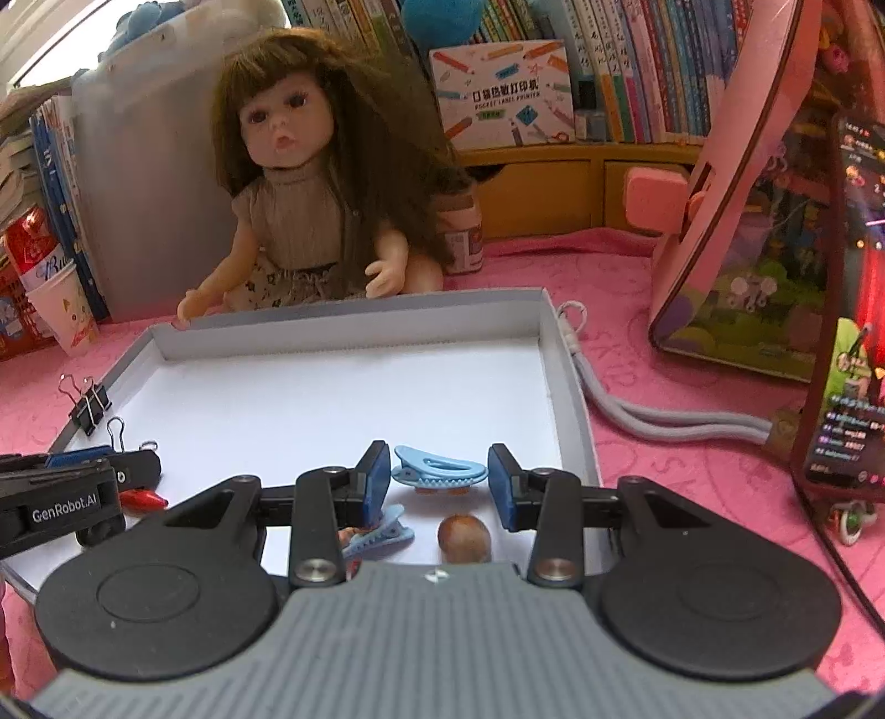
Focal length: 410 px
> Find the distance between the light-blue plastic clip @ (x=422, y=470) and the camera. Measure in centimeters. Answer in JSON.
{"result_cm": 14.5}
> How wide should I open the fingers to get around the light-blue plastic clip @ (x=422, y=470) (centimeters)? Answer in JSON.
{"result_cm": 1.3}
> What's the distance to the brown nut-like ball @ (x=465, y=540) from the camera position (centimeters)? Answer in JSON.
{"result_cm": 13.8}
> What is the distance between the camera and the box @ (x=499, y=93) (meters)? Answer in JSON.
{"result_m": 0.299}
